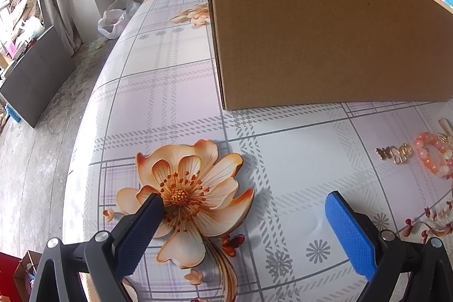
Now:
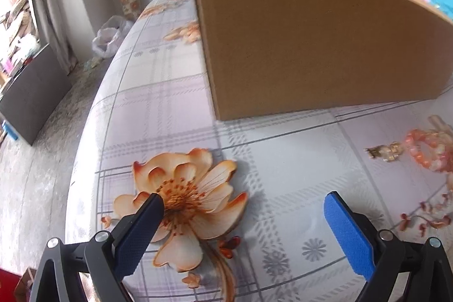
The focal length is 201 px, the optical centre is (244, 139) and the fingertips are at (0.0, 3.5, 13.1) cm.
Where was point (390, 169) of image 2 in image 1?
[399, 172]
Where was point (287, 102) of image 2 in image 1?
[299, 94]
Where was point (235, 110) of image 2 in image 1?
[243, 100]
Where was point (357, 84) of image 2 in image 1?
[372, 81]
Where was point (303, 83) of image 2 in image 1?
[318, 76]
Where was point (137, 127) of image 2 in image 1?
[141, 116]
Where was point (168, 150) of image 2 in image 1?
[172, 141]
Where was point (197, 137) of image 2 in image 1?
[203, 128]
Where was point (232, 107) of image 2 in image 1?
[240, 96]
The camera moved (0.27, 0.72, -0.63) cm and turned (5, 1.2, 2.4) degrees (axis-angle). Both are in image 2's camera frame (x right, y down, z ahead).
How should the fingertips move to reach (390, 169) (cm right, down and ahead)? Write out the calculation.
Same point in image 1: (399, 172)
Lens distortion: significant, but it mostly cancels in the depth
With the camera's turn undone = (399, 172) rotated by (-5, -1.2, -2.4) degrees = (397, 183)
Parallax in y = 183 − 169 = 14 px
Pixels from centre = 183 − 139 = 44 px
Depth = (focal length × move down − pixels from centre × move ahead) ÷ parallax = (201 × 0.72 − 44 × (-0.63)) ÷ 14 = (144.72 − (-27.72)) ÷ 14 = 172.44 ÷ 14 = 12.3 cm
Right of the camera ≈ 11.2 cm
Down from the camera ≈ 2.3 cm
From the fingertips = (right, down, depth) − fingertips = (11.2, 2.3, 12.3) − (0.0, 3.5, 13.1) = (11.2, -1.2, -0.8) cm
Would closing now pinch that exact spot? no
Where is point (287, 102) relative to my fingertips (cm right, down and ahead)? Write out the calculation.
Same point in image 1: (299, 94)
Lens distortion: small
With the camera's turn undone = (299, 94) rotated by (-5, -1.2, -2.4) degrees = (292, 110)
Parallax in y = 110 − 102 = 8 px, too small to triangulate
Depth ≈ 15.1 cm
Right of the camera = (x − centre x) × depth ÷ focal length = (287 − 244) × 15.1 ÷ 201 = 3.2 cm
Down from the camera = (y − centre y) × depth ÷ focal length = (102 − 139) × 15.1 ÷ 201 = -2.8 cm
From the fingertips = (right, down, depth) − fingertips = (3.2, -2.8, 15.1) − (0.0, 3.5, 13.1) = (3.2, -6.3, 2.0) cm
Would closing now pinch that exact spot? no
